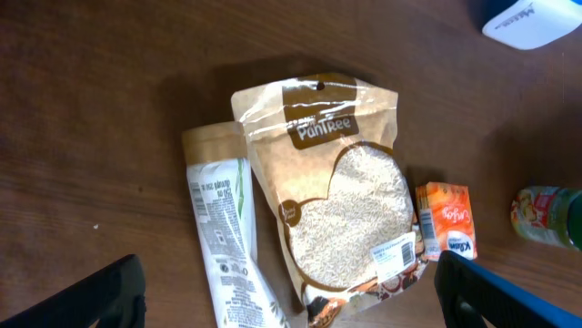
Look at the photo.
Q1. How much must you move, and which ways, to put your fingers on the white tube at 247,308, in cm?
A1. You'd move 3.3cm to the left, 12.9cm down and 8.6cm forward.

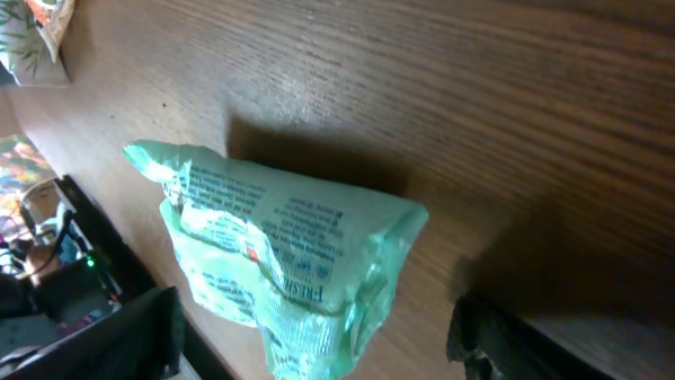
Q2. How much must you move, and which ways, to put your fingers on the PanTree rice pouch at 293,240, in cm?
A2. You'd move 0.4cm to the left, 1.7cm up and 0.6cm forward.

